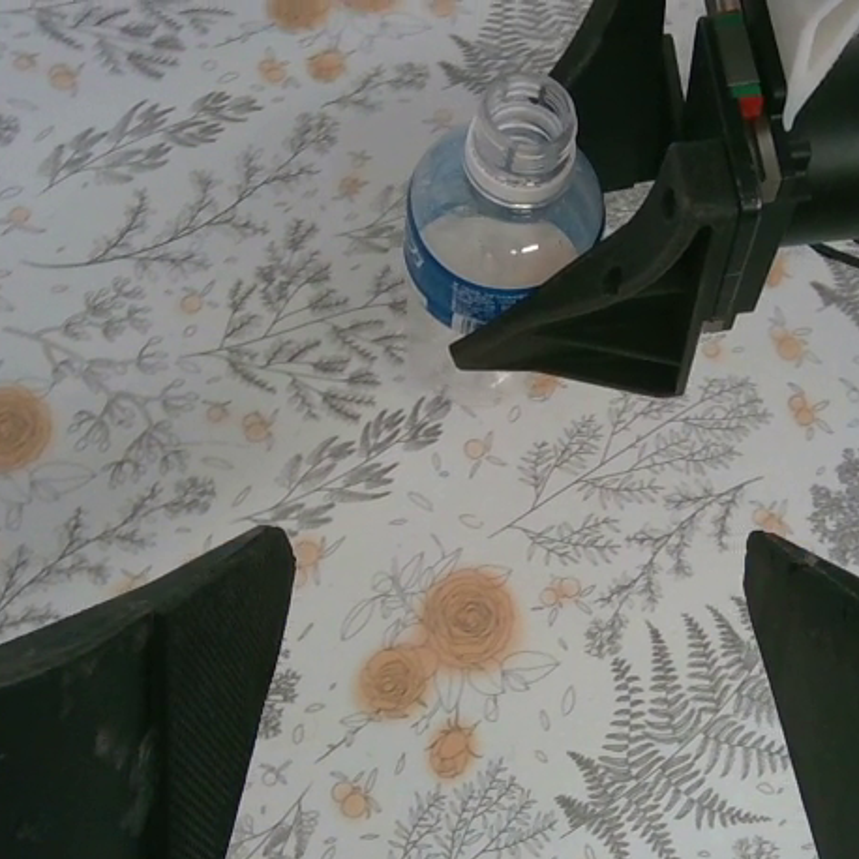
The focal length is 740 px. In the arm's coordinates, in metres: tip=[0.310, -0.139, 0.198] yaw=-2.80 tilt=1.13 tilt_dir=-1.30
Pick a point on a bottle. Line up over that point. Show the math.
Bottle: pixel (505, 197)
Going straight down, the gripper lands at: (460, 598)
Offset right in the image ≈ 0.003 m
Offset up in the image ≈ 0.106 m
Image right, in the arm's axes = (cos(yaw), sin(yaw)) = (cos(-2.80), sin(-2.80)) = (-0.942, -0.335)
Image up, in the arm's axes = (-sin(yaw), cos(yaw)) = (0.335, -0.942)
Move = offset right * image right + offset up * image up = 0.003 * (-0.942, -0.335) + 0.106 * (0.335, -0.942) = (0.033, -0.101) m
New position = tip + move = (0.310, -0.139) + (0.033, -0.101) = (0.343, -0.240) m
Distance to move = sqrt(0.033^2 + (-0.101)^2) = 0.106 m
Lined up to begin with (within 0.02 m)? 0.106 >= 0.02, so no
